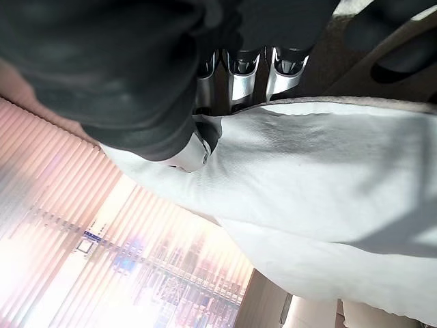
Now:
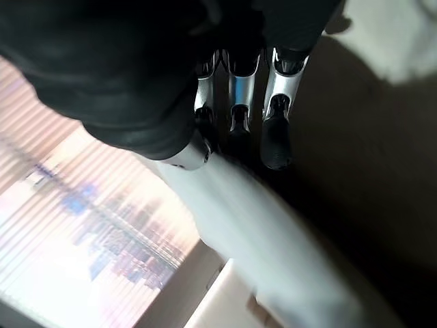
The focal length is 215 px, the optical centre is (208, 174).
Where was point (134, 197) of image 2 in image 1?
[179, 240]
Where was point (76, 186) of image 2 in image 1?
[123, 244]
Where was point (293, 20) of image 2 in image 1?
on the gripper
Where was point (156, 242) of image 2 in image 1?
[211, 282]
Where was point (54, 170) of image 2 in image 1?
[101, 233]
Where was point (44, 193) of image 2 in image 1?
[95, 259]
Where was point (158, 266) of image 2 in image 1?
[221, 307]
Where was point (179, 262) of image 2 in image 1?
[241, 298]
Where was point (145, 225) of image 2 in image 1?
[196, 266]
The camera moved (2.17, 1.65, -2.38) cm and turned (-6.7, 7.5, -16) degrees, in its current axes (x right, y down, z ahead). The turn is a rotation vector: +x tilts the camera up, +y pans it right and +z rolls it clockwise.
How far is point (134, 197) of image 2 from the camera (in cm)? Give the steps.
Same point in image 1: (179, 240)
Lens distortion: small
With the camera's turn undone = (179, 240) rotated by (6.7, -7.5, 16) degrees = (137, 201)
Parallax in y = 201 - 197 = 4 px, too small to triangulate
Depth: about 125.7 cm
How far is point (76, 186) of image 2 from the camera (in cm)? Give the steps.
Same point in image 1: (123, 244)
Lens distortion: small
With the camera's turn undone = (123, 244) rotated by (6.7, -7.5, 16) degrees = (78, 190)
Parallax in y = 190 - 186 = 4 px, too small to triangulate
Depth: about 116.6 cm
